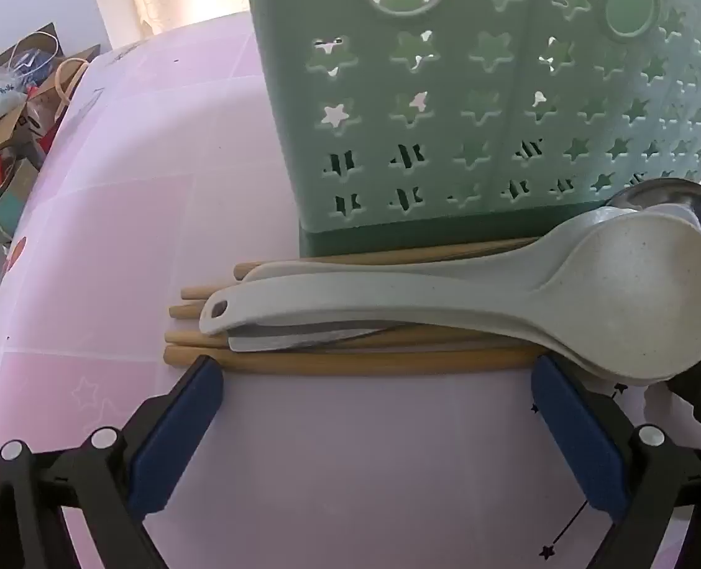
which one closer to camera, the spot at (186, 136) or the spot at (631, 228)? The spot at (631, 228)
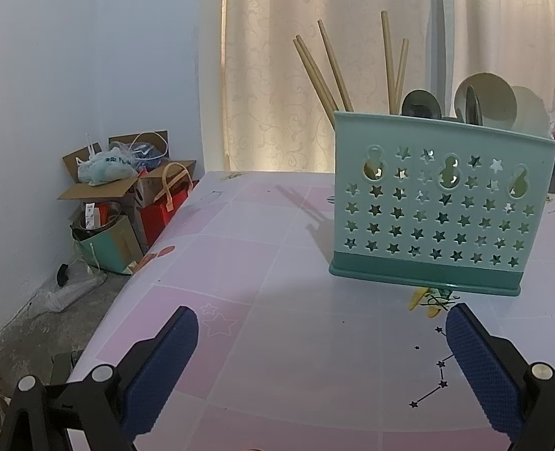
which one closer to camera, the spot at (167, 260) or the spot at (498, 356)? The spot at (498, 356)
